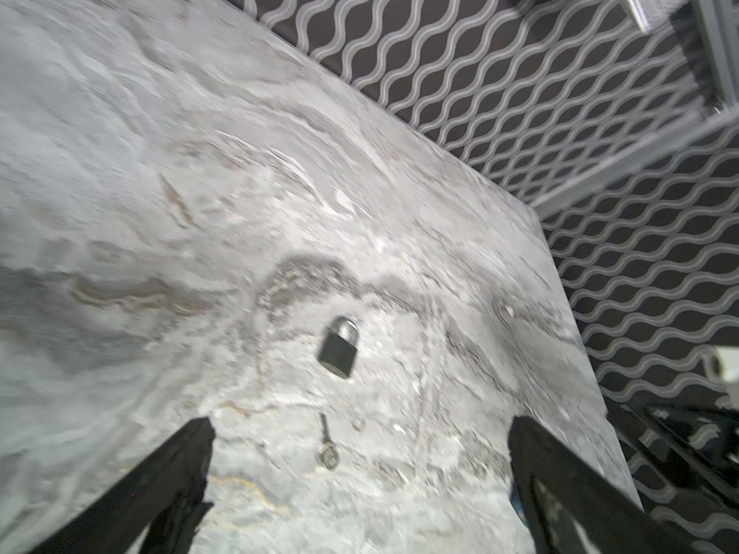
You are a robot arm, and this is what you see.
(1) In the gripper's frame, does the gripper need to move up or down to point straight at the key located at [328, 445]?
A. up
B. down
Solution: B
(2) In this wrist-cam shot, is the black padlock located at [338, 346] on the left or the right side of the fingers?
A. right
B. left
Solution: B
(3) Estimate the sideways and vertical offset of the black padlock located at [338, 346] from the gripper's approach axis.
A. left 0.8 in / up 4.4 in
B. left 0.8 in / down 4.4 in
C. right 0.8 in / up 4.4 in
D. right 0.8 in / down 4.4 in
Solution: B
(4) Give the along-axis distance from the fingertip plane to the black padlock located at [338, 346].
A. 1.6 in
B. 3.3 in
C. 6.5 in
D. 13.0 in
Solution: C
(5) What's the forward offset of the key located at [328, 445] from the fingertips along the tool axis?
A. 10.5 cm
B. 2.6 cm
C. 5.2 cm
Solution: A
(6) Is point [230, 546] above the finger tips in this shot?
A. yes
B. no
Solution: B
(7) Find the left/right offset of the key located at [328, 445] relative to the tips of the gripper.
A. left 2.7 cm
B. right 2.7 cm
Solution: A
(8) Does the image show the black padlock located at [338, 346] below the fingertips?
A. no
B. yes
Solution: A
